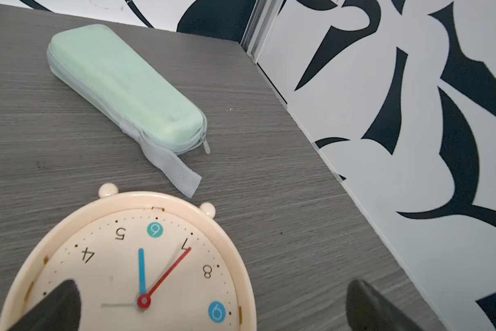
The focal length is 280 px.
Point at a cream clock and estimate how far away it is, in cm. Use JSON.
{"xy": [143, 250], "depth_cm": 16.4}
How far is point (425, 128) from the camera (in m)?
0.301
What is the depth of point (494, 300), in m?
0.255
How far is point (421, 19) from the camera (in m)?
0.300
